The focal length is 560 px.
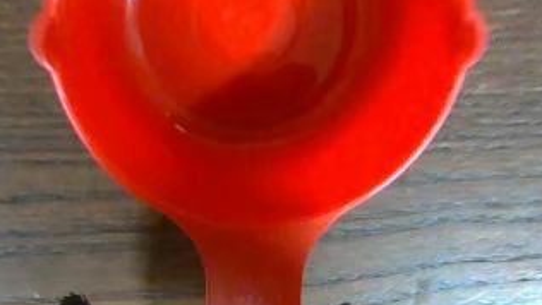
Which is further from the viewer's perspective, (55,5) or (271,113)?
(271,113)

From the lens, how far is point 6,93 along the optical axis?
0.332 feet

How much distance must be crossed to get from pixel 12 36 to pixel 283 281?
66mm

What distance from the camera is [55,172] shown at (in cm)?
10.4

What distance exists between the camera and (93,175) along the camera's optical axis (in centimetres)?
10.5

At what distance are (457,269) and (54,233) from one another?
0.267 ft

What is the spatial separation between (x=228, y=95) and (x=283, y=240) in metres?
0.029

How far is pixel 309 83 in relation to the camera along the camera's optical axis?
0.344 feet

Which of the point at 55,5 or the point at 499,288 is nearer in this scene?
the point at 55,5

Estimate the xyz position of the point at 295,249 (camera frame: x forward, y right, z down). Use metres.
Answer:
(0.093, 0.004, 0.016)

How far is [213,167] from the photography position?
0.327 feet

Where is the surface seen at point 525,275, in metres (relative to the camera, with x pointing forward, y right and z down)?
(0.120, 0.052, 0.025)

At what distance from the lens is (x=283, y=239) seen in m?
0.092

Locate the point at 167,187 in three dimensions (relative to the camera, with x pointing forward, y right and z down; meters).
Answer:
(0.091, -0.017, 0.006)

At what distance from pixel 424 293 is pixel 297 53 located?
56 millimetres

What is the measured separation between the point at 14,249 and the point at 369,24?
8.0 centimetres

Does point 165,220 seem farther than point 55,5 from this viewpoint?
Yes

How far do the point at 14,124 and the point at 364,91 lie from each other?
0.215 feet

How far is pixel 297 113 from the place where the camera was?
4.16 inches

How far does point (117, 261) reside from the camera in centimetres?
10.9

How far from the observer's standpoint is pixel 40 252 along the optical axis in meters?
0.106
